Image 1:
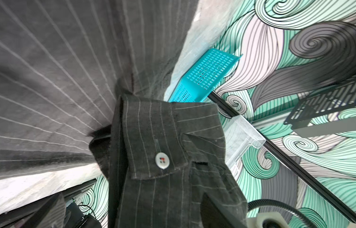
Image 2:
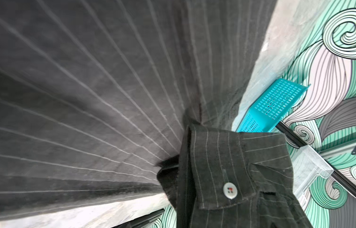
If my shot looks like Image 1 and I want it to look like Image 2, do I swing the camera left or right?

Left

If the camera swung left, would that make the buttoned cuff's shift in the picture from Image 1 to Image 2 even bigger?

Yes

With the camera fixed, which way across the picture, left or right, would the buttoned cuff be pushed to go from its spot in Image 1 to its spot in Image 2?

Right

